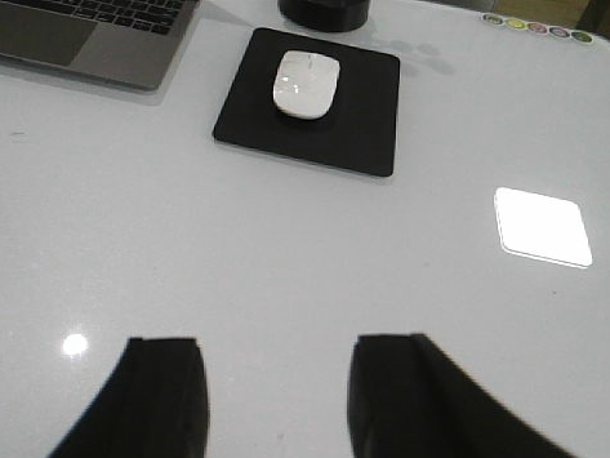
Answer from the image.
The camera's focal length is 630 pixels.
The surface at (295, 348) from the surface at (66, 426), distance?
About 5.8 inches

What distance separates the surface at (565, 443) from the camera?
About 16.3 inches

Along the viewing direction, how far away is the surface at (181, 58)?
About 24.8 inches

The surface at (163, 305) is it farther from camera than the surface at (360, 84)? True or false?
False

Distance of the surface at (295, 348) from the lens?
About 16.7 inches

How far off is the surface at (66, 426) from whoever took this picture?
About 14.2 inches

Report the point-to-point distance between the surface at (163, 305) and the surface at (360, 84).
About 13.3 inches

